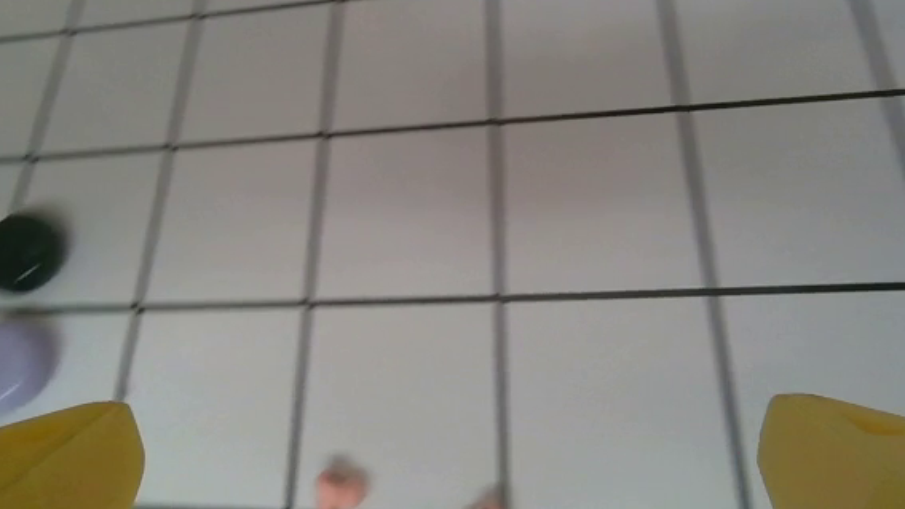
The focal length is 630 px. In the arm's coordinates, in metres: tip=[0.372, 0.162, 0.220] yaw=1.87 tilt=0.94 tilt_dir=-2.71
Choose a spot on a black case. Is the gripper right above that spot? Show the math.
Black case: pixel (23, 251)
Where the gripper would land: (534, 483)
Gap right in the picture: about -0.274 m
Gap up in the picture: about 0.124 m
Picture right, in the arm's axes = (cos(yaw), sin(yaw)) = (cos(1.87), sin(1.87)) = (-0.295, 0.956)
Picture up, in the arm's axes = (-sin(yaw), cos(yaw)) = (-0.956, -0.295)
Move = gap right * picture right + gap up * picture up = -0.274 * (-0.295, 0.956) + 0.124 * (-0.956, -0.295) = (-0.038, -0.299) m
Goal = tip + move = (0.372, 0.162) + (-0.038, -0.299) = (0.334, -0.137) m
Length of the move = sqrt((-0.038)^2 + (-0.299)^2) = 0.301 m
Lined up (within 0.02 m)? 0.301 >= 0.02, so no
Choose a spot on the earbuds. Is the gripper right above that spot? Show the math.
Earbuds: pixel (335, 495)
Where the gripper would land: (534, 483)
Gap right in the picture: about -0.088 m
Gap up in the picture: about -0.003 m
Picture right, in the arm's axes = (cos(yaw), sin(yaw)) = (cos(1.87), sin(1.87)) = (-0.295, 0.956)
Picture up, in the arm's axes = (-sin(yaw), cos(yaw)) = (-0.956, -0.295)
Move = gap right * picture right + gap up * picture up = -0.088 * (-0.295, 0.956) + (-0.003) * (-0.956, -0.295) = (0.029, -0.083) m
Goal = tip + move = (0.372, 0.162) + (0.029, -0.083) = (0.401, 0.079) m
Length of the move = sqrt(0.029^2 + (-0.083)^2) = 0.088 m
Lined up (within 0.02 m)? 0.088 >= 0.02, so no
